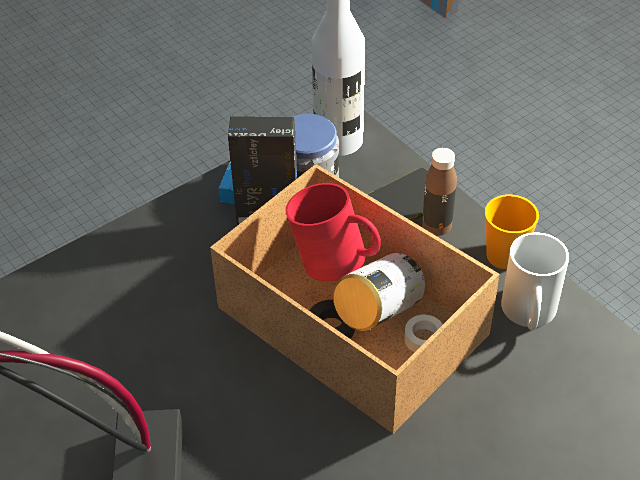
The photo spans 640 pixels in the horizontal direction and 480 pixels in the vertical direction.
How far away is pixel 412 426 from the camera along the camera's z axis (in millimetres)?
1312

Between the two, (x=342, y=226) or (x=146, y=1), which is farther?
(x=146, y=1)

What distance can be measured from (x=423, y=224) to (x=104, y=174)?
1.594 metres

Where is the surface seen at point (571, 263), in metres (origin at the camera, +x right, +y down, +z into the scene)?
(0.628, 0.059, 2.694)

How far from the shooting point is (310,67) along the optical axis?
127.35 inches

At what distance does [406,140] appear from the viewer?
301.0cm

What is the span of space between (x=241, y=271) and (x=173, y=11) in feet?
7.444

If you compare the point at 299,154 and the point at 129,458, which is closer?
the point at 129,458

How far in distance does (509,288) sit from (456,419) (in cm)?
18.8

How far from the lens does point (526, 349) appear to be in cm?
138.8

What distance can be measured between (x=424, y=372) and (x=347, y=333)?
140mm

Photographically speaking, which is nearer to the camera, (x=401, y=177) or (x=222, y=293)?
(x=222, y=293)

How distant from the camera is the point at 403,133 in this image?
303.0 cm

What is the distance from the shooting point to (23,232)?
279.3cm

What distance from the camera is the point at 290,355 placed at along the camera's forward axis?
4.513 ft

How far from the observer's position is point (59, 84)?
3198mm

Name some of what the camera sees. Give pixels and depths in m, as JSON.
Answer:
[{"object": "can", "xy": [378, 291], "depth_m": 1.322}]

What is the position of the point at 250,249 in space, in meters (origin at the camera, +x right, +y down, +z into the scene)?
(-0.092, 0.013, 1.422)
